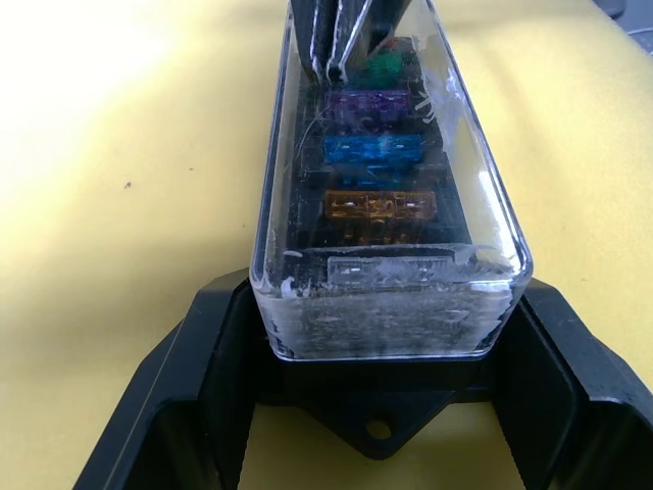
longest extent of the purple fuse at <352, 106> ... 1.7 centimetres
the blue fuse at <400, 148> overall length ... 2.0 centimetres
